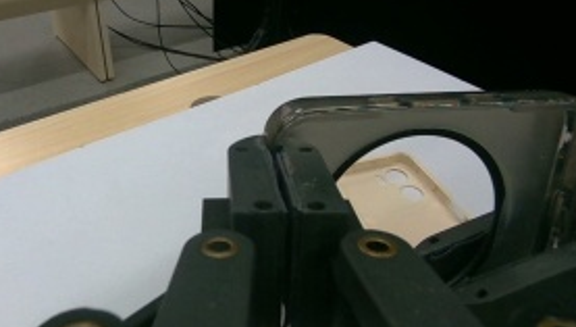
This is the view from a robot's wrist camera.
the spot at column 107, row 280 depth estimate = 0.283 m
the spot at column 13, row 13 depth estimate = 1.390 m
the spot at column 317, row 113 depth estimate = 0.105 m
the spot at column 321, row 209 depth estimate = 0.081 m
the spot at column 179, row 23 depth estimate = 2.182 m
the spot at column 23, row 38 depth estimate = 1.993 m
